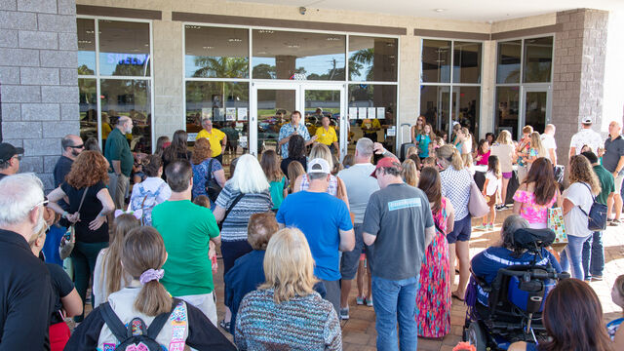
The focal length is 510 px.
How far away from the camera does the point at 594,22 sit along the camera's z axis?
12.5 metres

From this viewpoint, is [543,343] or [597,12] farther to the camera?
[597,12]

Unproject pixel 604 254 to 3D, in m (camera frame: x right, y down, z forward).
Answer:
(4.16, 1.13, 7.19)

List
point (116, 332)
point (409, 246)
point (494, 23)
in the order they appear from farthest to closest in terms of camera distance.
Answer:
1. point (494, 23)
2. point (409, 246)
3. point (116, 332)

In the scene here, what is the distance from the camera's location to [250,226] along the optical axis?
3.28 m

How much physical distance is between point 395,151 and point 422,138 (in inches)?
69.1

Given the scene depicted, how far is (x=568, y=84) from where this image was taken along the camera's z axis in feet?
42.3

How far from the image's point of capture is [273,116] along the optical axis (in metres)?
12.4

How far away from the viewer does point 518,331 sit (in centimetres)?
381

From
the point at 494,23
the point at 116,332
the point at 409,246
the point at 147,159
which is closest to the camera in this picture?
the point at 116,332

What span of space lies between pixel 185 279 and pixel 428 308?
2.44m

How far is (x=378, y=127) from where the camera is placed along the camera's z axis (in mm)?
13836

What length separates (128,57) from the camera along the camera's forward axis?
1084 centimetres

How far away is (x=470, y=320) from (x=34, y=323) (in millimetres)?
3409

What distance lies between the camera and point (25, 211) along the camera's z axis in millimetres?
2338

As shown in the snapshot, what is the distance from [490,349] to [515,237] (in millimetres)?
949

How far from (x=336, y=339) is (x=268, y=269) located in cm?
48

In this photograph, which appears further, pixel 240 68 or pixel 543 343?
pixel 240 68

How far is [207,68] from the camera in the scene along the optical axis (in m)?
11.6

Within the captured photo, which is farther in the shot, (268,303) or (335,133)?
(335,133)

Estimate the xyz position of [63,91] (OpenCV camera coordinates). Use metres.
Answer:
(-3.20, -1.09, 6.50)

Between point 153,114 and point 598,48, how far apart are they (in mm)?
10884

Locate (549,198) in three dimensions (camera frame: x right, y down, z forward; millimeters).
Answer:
(2540, 245, 5402)
